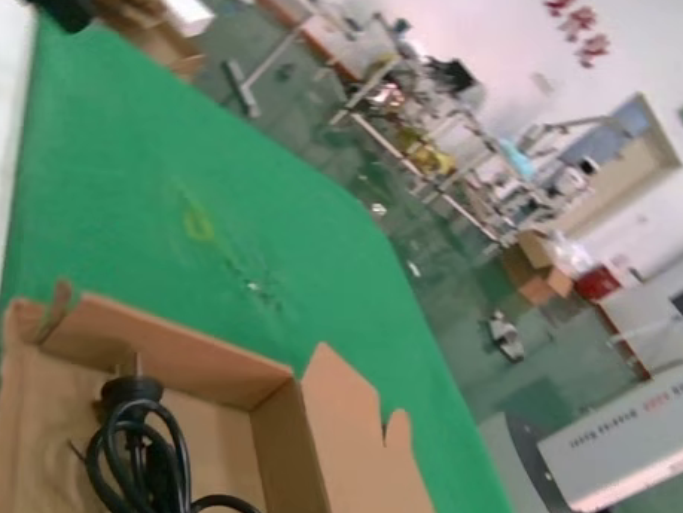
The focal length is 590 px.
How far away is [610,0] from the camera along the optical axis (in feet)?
18.329

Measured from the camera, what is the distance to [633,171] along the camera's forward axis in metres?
6.475

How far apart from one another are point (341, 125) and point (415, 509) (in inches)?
168.21

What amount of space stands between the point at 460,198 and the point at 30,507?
559.7 cm

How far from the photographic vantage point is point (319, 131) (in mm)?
4110

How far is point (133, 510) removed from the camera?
0.294 metres

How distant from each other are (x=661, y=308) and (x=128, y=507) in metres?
7.444

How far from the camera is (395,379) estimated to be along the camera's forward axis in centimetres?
67.6

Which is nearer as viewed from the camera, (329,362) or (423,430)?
(329,362)

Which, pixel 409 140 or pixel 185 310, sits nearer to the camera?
pixel 185 310

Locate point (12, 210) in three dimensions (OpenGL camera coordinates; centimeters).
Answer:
(-23.5, 3.3, -40.6)

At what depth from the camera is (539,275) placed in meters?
5.370

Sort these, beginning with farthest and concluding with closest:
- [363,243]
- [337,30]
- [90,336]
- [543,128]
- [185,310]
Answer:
[543,128] > [337,30] > [363,243] > [185,310] > [90,336]

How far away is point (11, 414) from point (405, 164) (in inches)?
184.66

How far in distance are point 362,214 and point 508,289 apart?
4425 mm

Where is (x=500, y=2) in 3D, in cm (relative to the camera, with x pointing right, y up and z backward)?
(143.4, 229.7, -548.9)

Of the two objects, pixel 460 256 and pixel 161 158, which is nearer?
pixel 161 158

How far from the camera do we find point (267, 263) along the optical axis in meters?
0.625

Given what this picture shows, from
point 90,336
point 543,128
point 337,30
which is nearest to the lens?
point 90,336

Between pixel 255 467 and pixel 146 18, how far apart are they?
1.412 metres

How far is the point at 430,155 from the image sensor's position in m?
4.793

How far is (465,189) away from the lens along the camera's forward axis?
574.4 cm

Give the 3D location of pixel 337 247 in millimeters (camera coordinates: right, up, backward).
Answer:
(-7, 11, -797)
